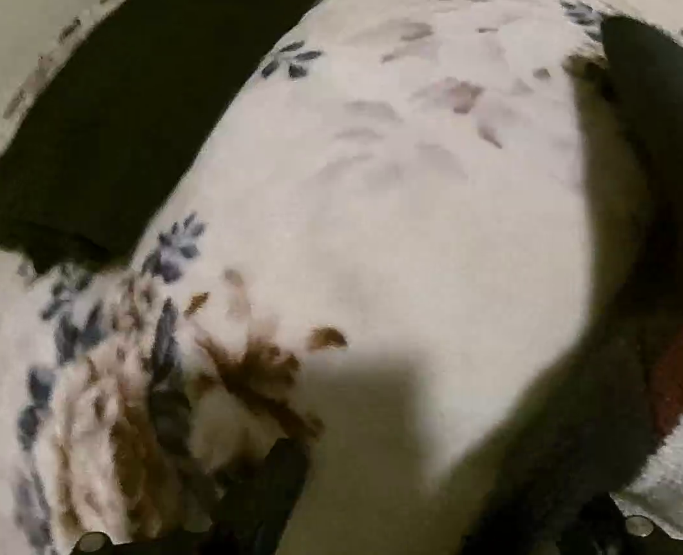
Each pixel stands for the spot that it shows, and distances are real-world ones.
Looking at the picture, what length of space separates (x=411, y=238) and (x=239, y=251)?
6.9cm

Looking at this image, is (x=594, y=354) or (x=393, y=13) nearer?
(x=594, y=354)

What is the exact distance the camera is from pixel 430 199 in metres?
0.148

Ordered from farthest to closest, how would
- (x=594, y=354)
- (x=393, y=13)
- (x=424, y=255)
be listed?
(x=393, y=13) > (x=424, y=255) > (x=594, y=354)

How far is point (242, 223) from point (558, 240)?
0.125 meters

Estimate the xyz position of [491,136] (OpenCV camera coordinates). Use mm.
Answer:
(62, -63, 157)

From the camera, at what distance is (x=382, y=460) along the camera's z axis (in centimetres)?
11.0

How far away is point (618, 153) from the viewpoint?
0.139 meters

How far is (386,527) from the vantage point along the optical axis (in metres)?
0.100

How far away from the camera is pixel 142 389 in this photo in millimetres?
145

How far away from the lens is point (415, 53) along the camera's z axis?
0.656 feet

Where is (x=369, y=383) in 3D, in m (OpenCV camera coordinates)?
(0.008, 0.033, 0.122)

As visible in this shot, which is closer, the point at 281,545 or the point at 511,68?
the point at 281,545

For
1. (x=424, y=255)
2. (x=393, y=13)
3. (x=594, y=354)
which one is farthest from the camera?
(x=393, y=13)

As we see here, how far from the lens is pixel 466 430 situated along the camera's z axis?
0.108 m

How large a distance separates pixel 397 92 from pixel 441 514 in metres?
0.183

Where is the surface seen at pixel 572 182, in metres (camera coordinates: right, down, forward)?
(0.089, -0.041, 0.138)

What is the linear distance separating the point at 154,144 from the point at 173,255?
69 millimetres

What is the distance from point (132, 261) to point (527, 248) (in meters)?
0.175

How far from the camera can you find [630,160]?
13.6 cm

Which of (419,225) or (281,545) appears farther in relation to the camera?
(419,225)

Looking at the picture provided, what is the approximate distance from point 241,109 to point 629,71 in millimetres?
200

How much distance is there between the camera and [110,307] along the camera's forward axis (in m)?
0.171
